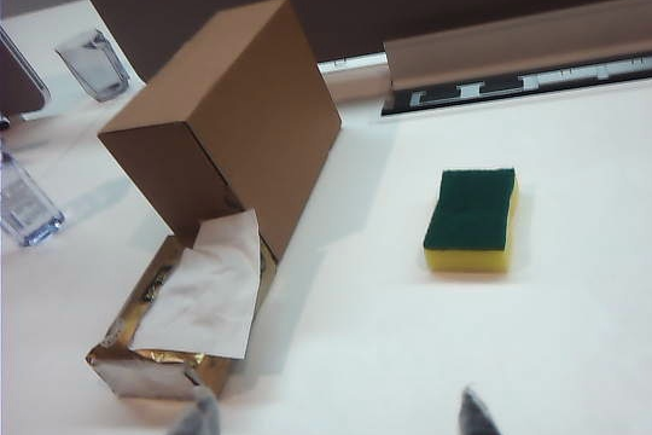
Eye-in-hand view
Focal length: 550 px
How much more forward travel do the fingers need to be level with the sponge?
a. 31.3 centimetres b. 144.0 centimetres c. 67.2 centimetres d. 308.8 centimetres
a
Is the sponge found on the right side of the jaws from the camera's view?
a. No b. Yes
b
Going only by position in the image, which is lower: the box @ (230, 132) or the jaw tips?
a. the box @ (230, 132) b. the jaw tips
b
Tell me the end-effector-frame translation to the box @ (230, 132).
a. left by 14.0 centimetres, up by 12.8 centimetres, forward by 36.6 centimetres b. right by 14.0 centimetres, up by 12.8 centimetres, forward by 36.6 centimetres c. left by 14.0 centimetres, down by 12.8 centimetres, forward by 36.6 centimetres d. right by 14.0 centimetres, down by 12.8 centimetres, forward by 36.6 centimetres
c
